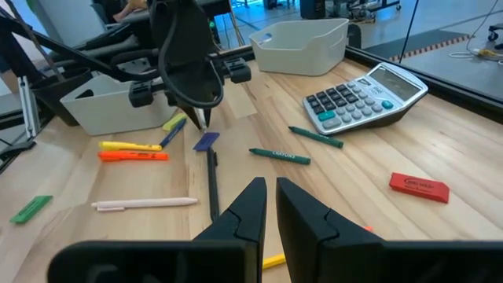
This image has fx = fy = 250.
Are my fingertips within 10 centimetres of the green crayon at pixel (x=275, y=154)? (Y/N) N
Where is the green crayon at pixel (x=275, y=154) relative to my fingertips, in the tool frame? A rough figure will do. The TCP reaches the green crayon at pixel (x=275, y=154) after a tool-frame translation of 2 centimetres right, 7 centimetres down and 21 centimetres forward.
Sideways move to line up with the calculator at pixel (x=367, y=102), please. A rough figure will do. Roughly 16 centimetres right for the calculator at pixel (x=367, y=102).
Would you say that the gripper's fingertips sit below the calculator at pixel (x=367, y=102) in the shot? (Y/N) Y.
